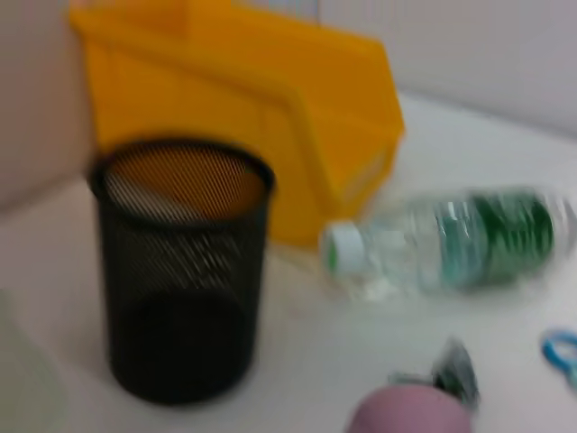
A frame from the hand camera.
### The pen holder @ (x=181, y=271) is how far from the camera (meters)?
0.226 meters

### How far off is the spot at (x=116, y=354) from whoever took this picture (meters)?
0.263 meters

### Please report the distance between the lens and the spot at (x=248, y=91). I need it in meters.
0.337 meters

